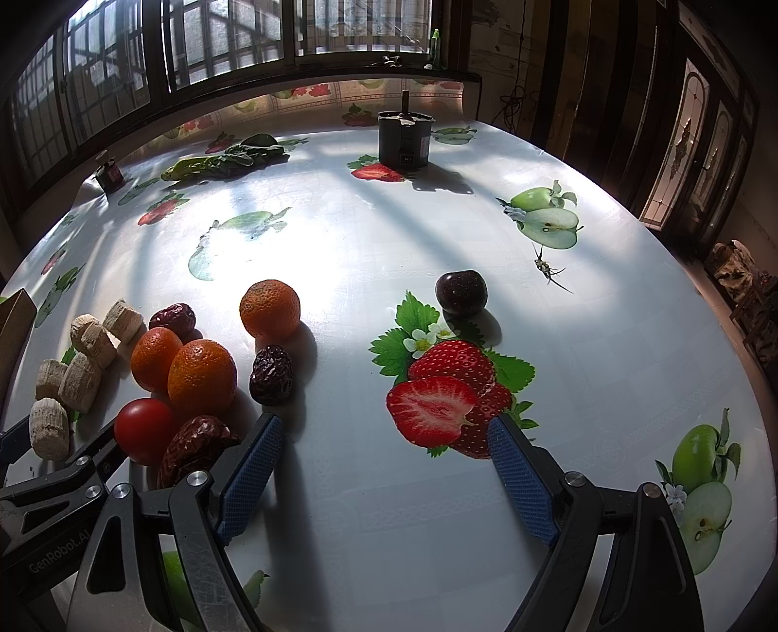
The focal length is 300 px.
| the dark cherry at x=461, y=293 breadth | 0.027 m |
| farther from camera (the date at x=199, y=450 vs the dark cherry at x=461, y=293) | the dark cherry |
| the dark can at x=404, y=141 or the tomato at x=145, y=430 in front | the tomato |
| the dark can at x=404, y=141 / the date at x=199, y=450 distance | 0.317 m |
